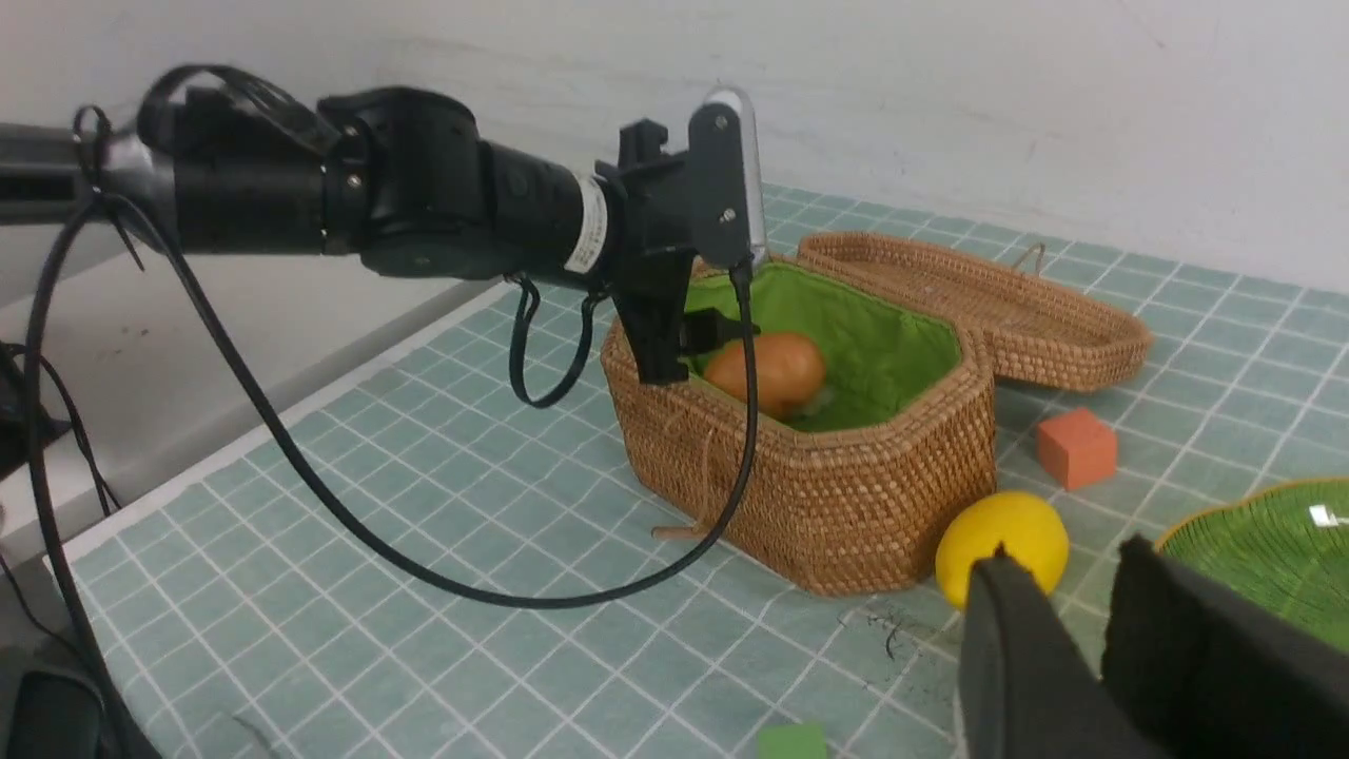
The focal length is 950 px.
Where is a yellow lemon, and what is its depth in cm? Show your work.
Position in the image: (1014, 520)
Opposite edges: (936, 559), (1067, 535)
Size in pixels = √((1067 - 936)² + (559 - 535)²) = 133 px
Actual size ≈ 7.5 cm
Distance from the camera = focal length · actual size / size in pixels = 950 · 7.5 / 133 = 53.6 cm
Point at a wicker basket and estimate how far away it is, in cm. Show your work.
Position in the image: (1070, 344)
Opposite edges: (801, 242), (1136, 372)
Size in pixels = √((1136 - 801)² + (372 - 242)²) = 359 px
Actual size ≈ 26.2 cm
Distance from the camera = focal length · actual size / size in pixels = 950 · 26.2 / 359 = 69.3 cm
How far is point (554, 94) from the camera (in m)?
1.385
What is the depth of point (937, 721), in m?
0.523
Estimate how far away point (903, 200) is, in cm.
103.2
